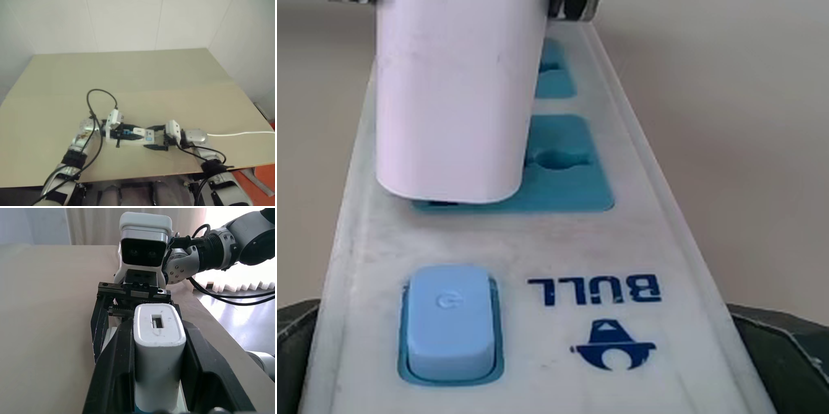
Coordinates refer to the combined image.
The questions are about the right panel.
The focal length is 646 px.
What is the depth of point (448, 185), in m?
0.094
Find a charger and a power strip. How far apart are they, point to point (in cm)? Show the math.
Charger: pixel (451, 52), depth ≈ 8.2 cm
Power strip: pixel (605, 408), depth ≈ 7.2 cm
Difference across the image ≈ 4.6 cm
Depth difference = 8.2 - 7.2 = 1.0 cm
Distance = √(difference across the image² + depth difference²) = √(4.6² + 1.0²) = 4.7 cm
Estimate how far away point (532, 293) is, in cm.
8.6
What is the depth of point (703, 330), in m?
0.080
